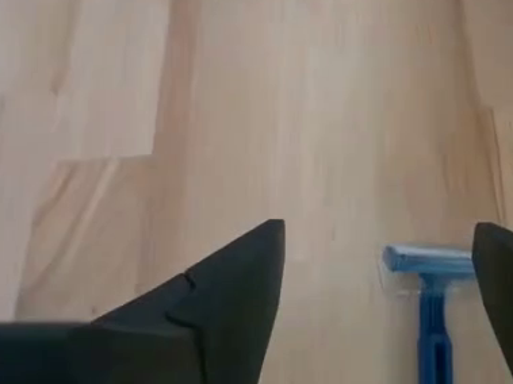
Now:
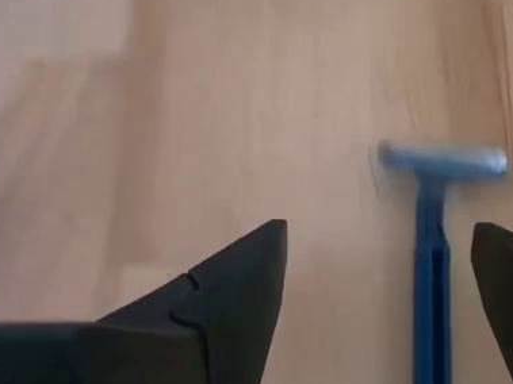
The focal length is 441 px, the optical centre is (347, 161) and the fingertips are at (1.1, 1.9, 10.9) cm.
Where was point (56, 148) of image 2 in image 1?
[86, 240]
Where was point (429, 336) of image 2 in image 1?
out of view
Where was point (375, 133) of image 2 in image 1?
[382, 238]
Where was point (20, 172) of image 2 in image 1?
[52, 264]
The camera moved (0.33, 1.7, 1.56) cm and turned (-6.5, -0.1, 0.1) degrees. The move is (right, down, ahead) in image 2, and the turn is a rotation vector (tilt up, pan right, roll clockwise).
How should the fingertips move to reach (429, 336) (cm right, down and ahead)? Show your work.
In image 1: out of view, so can't triangulate
Estimated depth ~ 13.1 cm
Right of the camera = (x - centre x) * depth / focal length = (429 - 347) * 13.1 / 441 = 2.4 cm
Down from the camera = (y - centre y) * depth / focal length = (336 - 161) * 13.1 / 441 = 5.2 cm
Offset = (right, down, depth) - fingertips = (2.4, 5.2, 13.1) - (1.1, 1.9, 10.9) = (1.3, 3.3, 2.2) cm
Would the fingertips close on that exact spot? no
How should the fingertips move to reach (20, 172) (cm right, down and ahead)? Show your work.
In image 1: (52, 264)
Lens distortion: small
With the camera's turn undone = (52, 264) rotated by (6.5, 0.1, -0.1) degrees = (59, 213)
Parallax in y = 213 - 172 = 41 px
Pixels from centre = 213 - 161 = 52 px
Depth = (focal length * move down - pixels from centre * move ahead) / parallax = (441 * 1.7 - 52 * 1.56) / 41 = (749.7 - 81.12) / 41 = 668.58 / 41 = 16.3 cm
Right of the camera = (x - centre x) * depth / focal length = (20 - 347) * 16.3 / 441 = -12.1 cm
Down from the camera = (y - centre y) * depth / focal length = (172 - 161) * 16.3 / 441 = 0.4 cm
Offset = (right, down, depth) - fingertips = (-12.1, 0.4, 16.3) - (1.1, 1.9, 10.9) = (-13.2, -1.5, 5.4) cm
Would the fingertips close on that exact spot? no
